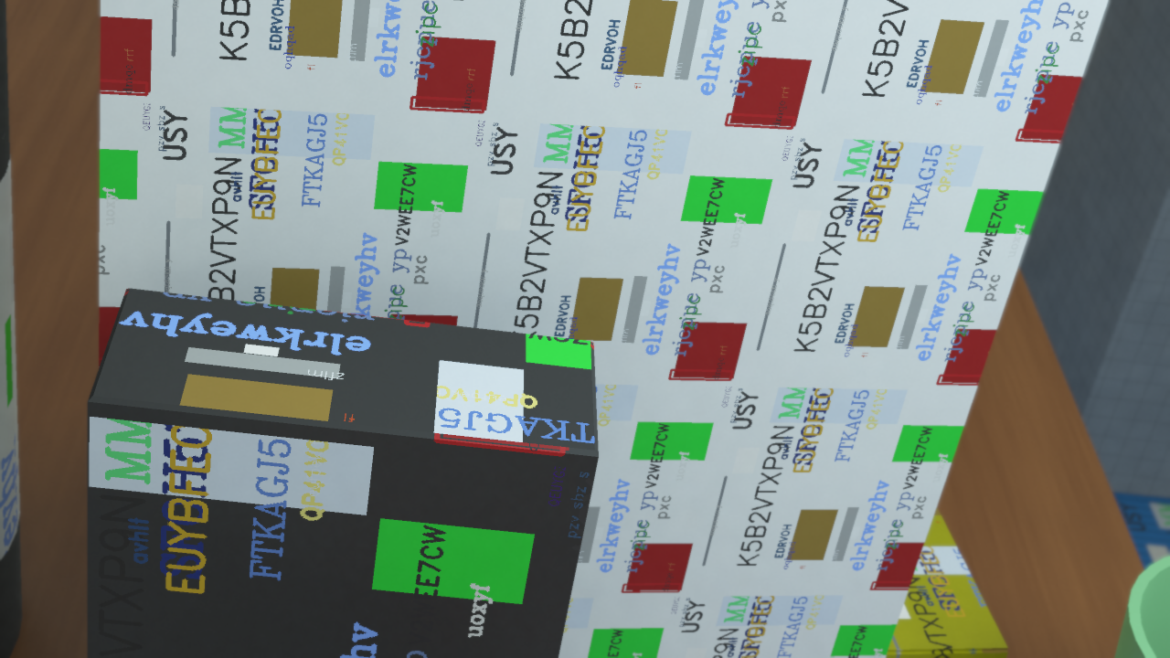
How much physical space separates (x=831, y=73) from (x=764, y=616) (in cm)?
14.8

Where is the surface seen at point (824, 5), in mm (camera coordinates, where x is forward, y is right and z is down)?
(349, 46, -62)

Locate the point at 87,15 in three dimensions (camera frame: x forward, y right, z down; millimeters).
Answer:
(857, -234, -148)

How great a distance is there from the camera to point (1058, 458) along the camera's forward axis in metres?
0.681

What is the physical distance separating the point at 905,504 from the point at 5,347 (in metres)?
0.229

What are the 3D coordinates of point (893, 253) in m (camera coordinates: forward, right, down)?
(0.387, 0.065, -0.016)

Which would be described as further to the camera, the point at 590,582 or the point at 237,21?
the point at 590,582

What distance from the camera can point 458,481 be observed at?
32.7 cm

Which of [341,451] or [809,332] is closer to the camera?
[341,451]

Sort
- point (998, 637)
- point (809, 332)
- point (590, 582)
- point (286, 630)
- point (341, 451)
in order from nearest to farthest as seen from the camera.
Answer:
point (341, 451) → point (286, 630) → point (809, 332) → point (590, 582) → point (998, 637)

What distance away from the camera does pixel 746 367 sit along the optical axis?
398 mm

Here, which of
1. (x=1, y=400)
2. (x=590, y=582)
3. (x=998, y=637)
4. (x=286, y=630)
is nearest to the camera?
(x=286, y=630)

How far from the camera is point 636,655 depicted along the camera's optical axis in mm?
444

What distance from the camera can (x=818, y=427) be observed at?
1.350ft

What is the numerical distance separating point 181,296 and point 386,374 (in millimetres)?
44

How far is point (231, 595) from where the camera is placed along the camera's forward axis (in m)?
0.342

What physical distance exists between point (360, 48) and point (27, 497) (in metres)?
0.294

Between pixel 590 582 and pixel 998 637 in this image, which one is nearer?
pixel 590 582

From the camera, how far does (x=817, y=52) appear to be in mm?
355

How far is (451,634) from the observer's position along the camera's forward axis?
1.144 ft

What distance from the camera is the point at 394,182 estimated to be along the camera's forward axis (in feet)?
1.165

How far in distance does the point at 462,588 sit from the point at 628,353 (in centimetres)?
7.2

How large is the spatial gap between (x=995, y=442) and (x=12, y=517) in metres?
0.361
